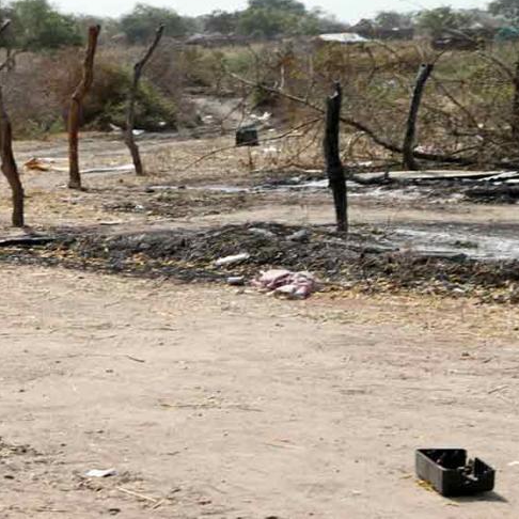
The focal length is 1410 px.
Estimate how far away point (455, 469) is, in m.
4.895
